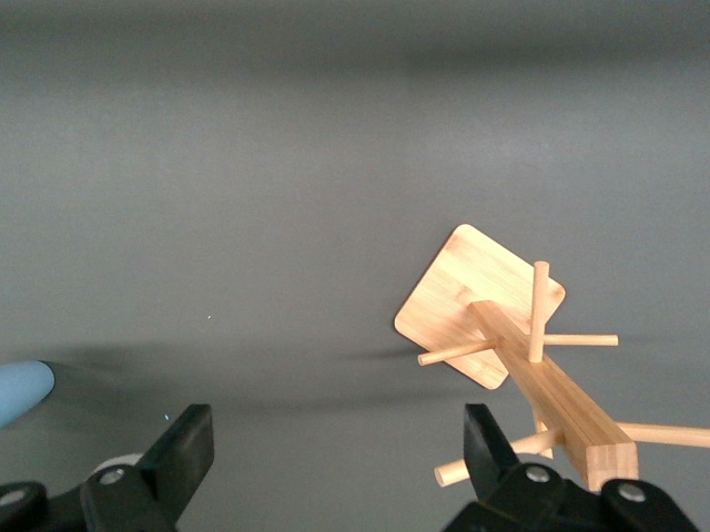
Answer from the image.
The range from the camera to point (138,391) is 59.4 cm.
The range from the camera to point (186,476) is 13.0 cm.
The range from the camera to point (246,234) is 55.6 cm.
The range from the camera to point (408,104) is 52.3 cm.
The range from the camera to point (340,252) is 55.0 cm.
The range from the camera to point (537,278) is 29.8 cm.
